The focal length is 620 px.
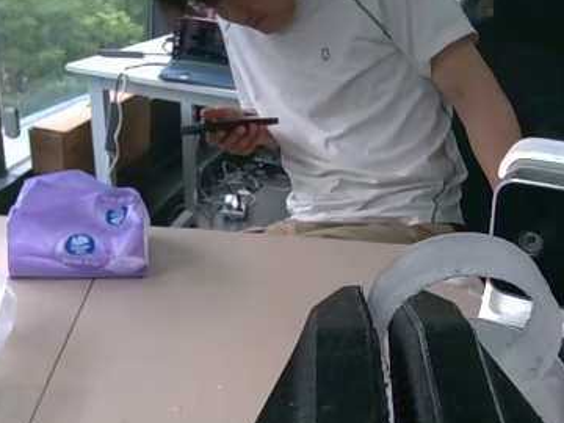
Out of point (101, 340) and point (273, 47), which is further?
point (273, 47)

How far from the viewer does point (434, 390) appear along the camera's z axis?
66 mm

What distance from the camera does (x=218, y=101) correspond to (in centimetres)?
128.1

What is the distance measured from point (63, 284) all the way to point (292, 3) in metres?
0.56

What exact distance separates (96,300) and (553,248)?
1.578 ft

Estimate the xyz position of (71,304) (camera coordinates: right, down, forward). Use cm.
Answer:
(-18.8, 8.5, 57.0)

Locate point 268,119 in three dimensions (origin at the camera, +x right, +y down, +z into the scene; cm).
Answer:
(-1.9, -14.0, 100.3)

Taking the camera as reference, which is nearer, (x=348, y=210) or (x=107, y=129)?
(x=348, y=210)

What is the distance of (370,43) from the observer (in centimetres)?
94.5

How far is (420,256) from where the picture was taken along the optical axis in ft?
0.31

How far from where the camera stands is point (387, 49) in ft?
3.11

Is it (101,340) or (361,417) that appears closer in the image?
(361,417)

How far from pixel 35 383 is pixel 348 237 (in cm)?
64.4

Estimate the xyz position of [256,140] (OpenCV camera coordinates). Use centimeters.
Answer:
(-4.0, -11.2, 103.2)

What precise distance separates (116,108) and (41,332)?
0.95 metres

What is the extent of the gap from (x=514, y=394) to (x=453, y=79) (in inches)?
37.18

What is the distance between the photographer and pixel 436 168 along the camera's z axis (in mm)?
1030

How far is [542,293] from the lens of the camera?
0.10 m

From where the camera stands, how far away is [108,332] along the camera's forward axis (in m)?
0.53

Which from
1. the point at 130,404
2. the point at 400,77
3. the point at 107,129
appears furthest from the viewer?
the point at 107,129

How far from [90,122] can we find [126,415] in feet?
3.90

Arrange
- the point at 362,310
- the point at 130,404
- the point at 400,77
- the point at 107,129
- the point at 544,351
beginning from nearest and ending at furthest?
the point at 362,310 → the point at 544,351 → the point at 130,404 → the point at 400,77 → the point at 107,129

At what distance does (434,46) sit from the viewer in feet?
3.05
